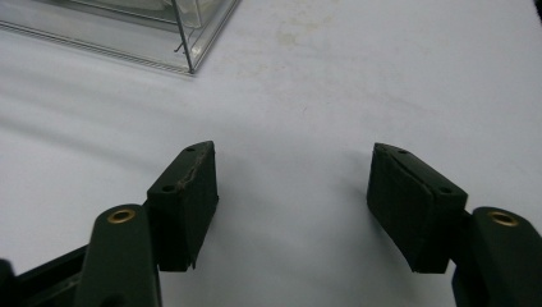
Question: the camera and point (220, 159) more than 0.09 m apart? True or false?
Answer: true

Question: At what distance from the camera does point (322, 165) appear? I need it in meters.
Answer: Close to 0.116 m.

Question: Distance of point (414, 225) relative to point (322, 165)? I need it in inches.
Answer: approx 1.9 in

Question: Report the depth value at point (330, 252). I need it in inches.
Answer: Somewhere near 3.9 in.

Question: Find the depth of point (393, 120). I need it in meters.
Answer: Somewhere near 0.129 m.

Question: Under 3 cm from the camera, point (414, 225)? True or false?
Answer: false

